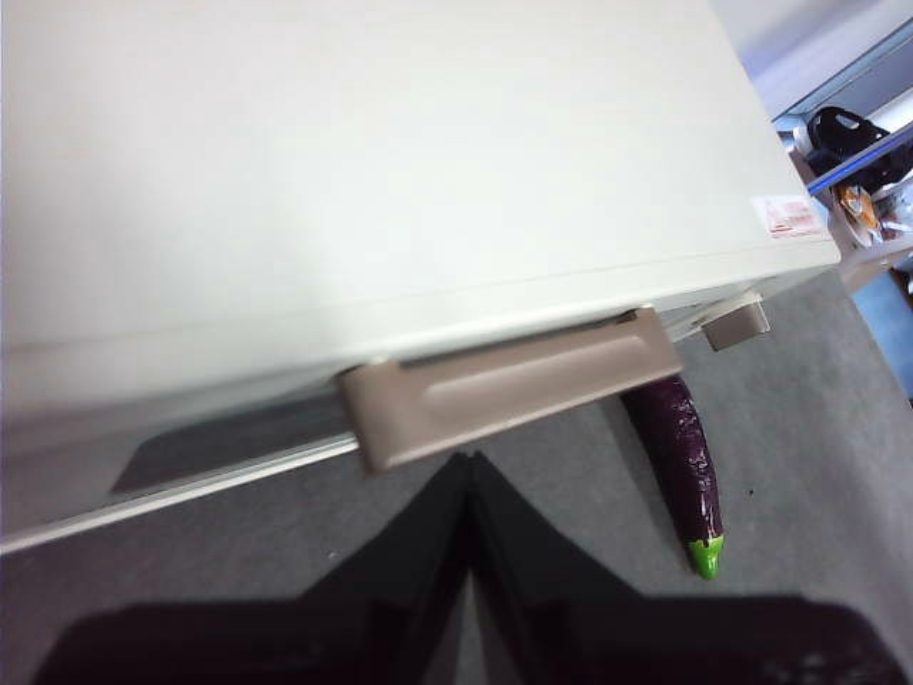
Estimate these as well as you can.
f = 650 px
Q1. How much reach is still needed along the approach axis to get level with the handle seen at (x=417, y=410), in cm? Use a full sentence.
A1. Counting only the direction the gripper points, the handle seen at (x=417, y=410) is ahead of the jaw tips by 5.2 cm.

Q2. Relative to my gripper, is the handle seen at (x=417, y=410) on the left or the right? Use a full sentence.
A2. To bring the tool in line with the handle seen at (x=417, y=410), nudge it left.

